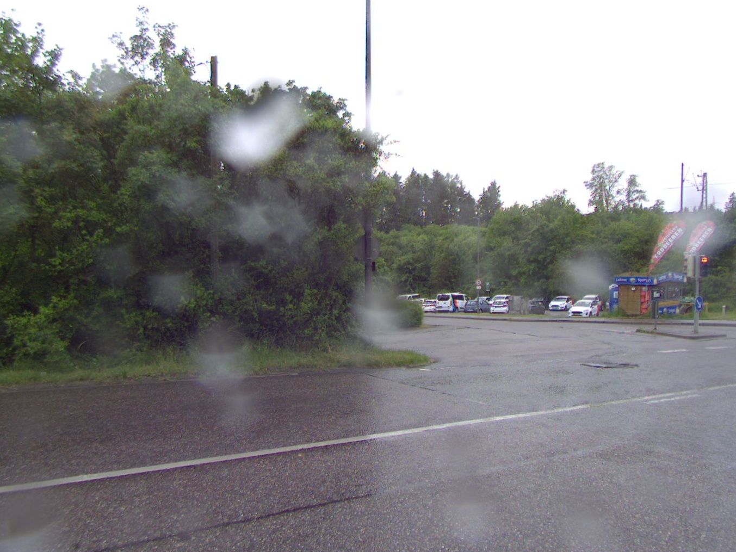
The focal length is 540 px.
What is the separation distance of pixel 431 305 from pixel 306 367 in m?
46.1

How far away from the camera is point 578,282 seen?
6194 centimetres

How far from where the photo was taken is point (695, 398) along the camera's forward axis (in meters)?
8.11

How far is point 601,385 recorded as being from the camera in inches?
355

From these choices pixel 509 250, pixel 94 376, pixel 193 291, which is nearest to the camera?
pixel 94 376

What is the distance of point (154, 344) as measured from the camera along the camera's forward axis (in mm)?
9981

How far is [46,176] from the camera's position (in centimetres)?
906

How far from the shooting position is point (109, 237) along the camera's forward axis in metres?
9.78

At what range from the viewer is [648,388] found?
883 centimetres

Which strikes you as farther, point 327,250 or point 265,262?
point 327,250

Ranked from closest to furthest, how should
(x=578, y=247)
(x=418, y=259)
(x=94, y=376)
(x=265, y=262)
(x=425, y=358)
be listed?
(x=94, y=376) → (x=265, y=262) → (x=425, y=358) → (x=578, y=247) → (x=418, y=259)

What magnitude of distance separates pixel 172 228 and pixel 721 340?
58.7 feet

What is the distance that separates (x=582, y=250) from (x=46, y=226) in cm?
6121

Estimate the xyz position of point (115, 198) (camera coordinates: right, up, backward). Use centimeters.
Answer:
(-442, 131, -910)

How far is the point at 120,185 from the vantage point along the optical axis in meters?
9.21

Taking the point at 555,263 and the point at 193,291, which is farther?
the point at 555,263

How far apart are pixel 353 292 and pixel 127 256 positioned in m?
5.26

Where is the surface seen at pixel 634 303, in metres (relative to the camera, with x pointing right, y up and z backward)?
(17.24, -1.77, -36.44)

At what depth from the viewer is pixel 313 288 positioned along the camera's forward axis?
11571 mm

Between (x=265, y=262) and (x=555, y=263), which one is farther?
(x=555, y=263)

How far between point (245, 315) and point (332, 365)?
7.54ft

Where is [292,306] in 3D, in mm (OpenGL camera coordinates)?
(-1643, -631, -11432)

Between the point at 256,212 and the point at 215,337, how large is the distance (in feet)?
8.61
